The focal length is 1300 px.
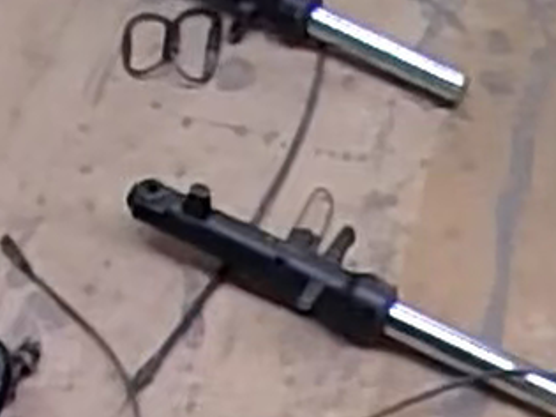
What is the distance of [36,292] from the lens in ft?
3.101

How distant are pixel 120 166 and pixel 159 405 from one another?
0.200 metres

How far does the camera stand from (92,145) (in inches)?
39.85

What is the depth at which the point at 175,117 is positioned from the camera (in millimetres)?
1015

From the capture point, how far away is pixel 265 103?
1.019 meters

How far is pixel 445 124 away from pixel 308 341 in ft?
0.697

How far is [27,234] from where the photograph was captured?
3.187 feet

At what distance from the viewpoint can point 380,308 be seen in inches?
35.27

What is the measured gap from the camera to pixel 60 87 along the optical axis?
3.386 feet

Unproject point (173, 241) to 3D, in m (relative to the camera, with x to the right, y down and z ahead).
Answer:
(-0.075, 0.024, 0.947)

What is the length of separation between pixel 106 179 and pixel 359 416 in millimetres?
269

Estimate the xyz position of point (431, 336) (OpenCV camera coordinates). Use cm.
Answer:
(10.6, 8.8, 89.0)

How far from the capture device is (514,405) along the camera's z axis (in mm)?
880

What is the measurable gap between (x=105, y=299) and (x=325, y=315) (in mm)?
160

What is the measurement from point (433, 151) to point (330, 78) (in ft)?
0.336

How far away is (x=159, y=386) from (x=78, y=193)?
174 mm

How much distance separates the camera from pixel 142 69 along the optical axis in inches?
40.66

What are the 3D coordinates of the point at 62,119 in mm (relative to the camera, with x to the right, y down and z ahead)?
(-167, -70, 1022)
